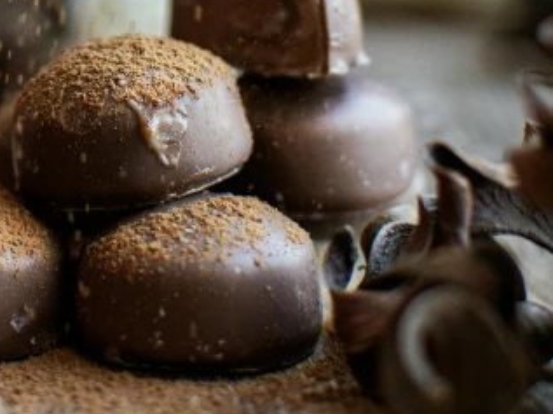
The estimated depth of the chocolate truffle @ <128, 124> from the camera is 24.5 cm.
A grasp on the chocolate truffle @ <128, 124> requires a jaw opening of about 2.9 cm.
